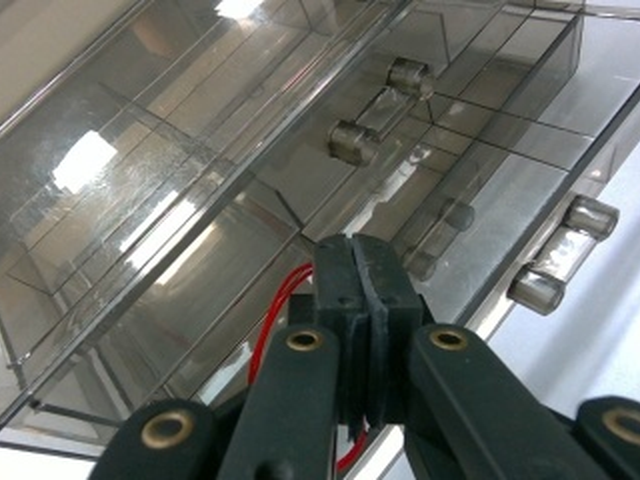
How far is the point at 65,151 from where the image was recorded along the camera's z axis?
0.523 ft

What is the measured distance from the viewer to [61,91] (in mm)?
176

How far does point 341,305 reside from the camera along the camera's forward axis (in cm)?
8.0

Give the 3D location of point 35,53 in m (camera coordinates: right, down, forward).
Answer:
(-0.826, -0.542, 1.236)

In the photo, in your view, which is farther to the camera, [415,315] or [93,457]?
[93,457]

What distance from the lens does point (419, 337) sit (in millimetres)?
72

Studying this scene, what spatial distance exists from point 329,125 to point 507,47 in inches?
4.52

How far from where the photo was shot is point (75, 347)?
9.1 cm

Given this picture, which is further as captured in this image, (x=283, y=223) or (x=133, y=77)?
(x=133, y=77)

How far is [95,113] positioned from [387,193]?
0.117 m

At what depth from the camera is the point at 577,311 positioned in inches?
6.26

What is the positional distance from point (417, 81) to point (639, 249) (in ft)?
0.371

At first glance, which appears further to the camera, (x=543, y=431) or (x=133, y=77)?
(x=133, y=77)

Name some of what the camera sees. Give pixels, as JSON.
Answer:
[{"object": "box", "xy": [141, 201]}]

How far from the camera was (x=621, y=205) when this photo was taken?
0.173 meters

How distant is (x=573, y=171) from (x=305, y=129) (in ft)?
0.226

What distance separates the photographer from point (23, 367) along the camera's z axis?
0.306 ft

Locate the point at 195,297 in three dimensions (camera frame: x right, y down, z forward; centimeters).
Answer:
(-3.2, 1.5, 11.1)
